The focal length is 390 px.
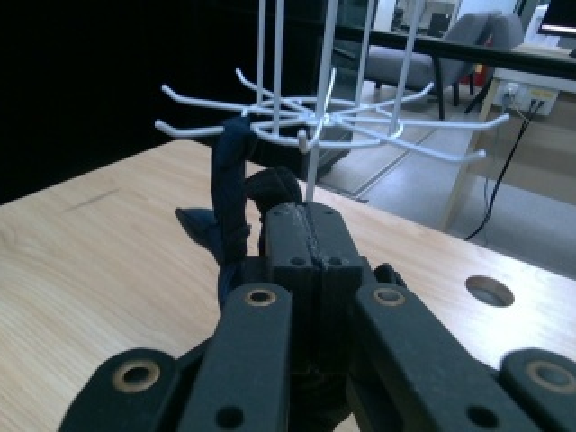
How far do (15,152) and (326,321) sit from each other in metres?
1.27

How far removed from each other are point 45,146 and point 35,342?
1.01 meters

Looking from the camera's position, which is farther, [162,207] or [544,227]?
[544,227]

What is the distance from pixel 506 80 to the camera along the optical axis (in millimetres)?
1287

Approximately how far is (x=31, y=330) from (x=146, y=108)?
1.22 meters

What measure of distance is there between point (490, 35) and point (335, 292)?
3897 mm

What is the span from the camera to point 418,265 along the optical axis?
1.518 ft

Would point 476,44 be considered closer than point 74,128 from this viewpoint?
No

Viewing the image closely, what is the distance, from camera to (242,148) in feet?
0.69

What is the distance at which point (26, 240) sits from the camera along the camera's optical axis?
430 millimetres

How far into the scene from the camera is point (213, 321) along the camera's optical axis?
36.0 centimetres

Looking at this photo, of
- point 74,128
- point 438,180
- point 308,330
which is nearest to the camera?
point 308,330

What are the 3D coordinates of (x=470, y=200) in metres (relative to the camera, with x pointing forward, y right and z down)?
(1.935, 0.882, -0.074)

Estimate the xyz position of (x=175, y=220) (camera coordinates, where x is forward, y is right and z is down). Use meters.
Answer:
(0.491, -0.143, 0.006)

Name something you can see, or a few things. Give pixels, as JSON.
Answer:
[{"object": "white wire rack", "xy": [321, 112]}, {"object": "black bow tie", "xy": [236, 204]}]

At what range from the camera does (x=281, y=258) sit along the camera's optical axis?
8.5cm

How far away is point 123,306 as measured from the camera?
0.36 m

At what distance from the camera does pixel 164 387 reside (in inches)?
2.11
